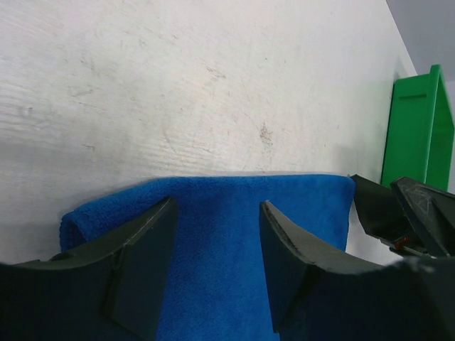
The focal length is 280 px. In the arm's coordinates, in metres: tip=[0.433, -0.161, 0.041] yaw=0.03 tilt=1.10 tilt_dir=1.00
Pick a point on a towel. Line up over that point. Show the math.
Towel: pixel (215, 295)
Going straight down, the gripper lands at: (195, 202)
Error right in the image ≈ 0.020 m
Error up in the image ≈ -0.064 m
Image right, in the arm's axes = (cos(yaw), sin(yaw)) = (cos(0.03), sin(0.03)) = (1.000, 0.030)
Image up, in the arm's axes = (-sin(yaw), cos(yaw)) = (-0.030, 1.000)
Move = error right · image right + error up · image up = 0.020 · (1.000, 0.030) + (-0.064) · (-0.030, 1.000) = (0.022, -0.063) m
Target = tip + move = (0.433, -0.161) + (0.022, -0.063) = (0.455, -0.224) m
Length of the move = √(0.022² + (-0.063)²) = 0.067 m
Lined up already (within 0.02 m)? 0.067 ≥ 0.02, so no
